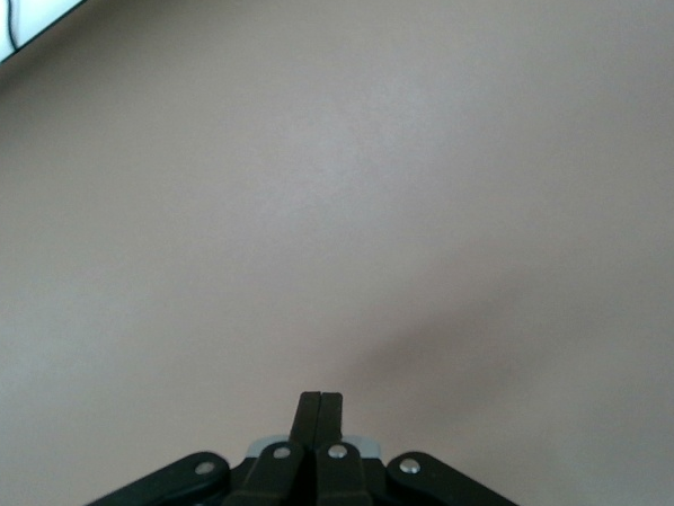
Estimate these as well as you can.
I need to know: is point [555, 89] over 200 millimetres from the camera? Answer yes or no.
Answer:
Yes.
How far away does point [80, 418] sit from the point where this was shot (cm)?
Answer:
57.0 centimetres.
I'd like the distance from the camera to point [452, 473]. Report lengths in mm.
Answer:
107 millimetres.
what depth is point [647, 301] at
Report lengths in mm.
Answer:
461 millimetres.
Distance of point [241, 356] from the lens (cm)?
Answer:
52.9 centimetres.
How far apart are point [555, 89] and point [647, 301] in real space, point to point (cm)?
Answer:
24.8 centimetres.
